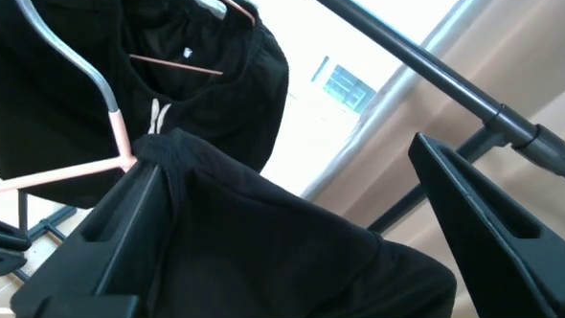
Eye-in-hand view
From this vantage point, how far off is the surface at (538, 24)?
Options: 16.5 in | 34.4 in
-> 16.5 in
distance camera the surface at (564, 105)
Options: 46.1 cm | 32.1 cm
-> 46.1 cm
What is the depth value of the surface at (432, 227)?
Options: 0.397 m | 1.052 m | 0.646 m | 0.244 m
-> 0.646 m
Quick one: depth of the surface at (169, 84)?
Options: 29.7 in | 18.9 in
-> 18.9 in
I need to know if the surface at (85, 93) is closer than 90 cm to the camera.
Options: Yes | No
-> Yes
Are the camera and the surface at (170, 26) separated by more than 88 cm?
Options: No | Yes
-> No
